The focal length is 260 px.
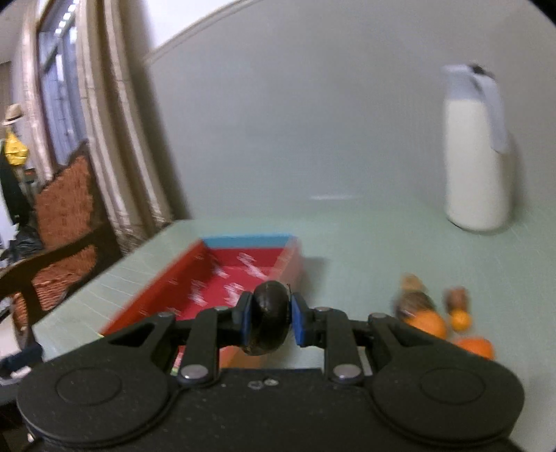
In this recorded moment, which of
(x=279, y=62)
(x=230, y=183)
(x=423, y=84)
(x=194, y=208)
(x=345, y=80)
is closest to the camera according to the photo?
(x=423, y=84)

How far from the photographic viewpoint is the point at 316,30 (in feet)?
1.327

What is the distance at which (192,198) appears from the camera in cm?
78.2

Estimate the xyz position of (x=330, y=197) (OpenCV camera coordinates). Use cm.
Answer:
(13.4, -8.7, 57.0)

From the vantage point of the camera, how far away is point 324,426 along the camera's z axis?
3.9 cm

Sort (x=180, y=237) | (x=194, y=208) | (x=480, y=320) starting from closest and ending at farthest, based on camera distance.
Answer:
(x=480, y=320) → (x=180, y=237) → (x=194, y=208)

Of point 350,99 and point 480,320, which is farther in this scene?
point 350,99

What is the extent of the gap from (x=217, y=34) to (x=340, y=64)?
1.067 ft

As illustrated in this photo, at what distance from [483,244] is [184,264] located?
464 mm

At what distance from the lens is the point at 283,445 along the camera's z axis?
0.116 feet

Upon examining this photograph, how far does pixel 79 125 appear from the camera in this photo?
3.825 ft

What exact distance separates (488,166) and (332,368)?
392mm

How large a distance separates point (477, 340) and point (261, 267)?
31.2 centimetres

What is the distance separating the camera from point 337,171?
53.5 cm

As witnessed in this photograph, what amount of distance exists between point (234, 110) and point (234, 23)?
0.763ft

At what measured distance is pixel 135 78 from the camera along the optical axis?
0.666 m

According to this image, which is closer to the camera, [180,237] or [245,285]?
[245,285]

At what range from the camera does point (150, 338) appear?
0.069 meters

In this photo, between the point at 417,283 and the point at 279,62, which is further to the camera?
the point at 279,62

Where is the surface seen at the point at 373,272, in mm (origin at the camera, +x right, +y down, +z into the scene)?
(138, 49, 330)

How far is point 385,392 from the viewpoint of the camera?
46 millimetres

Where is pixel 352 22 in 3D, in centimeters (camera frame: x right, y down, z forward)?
(16.1, -42.3, 36.2)

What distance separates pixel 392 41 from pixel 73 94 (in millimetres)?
1727
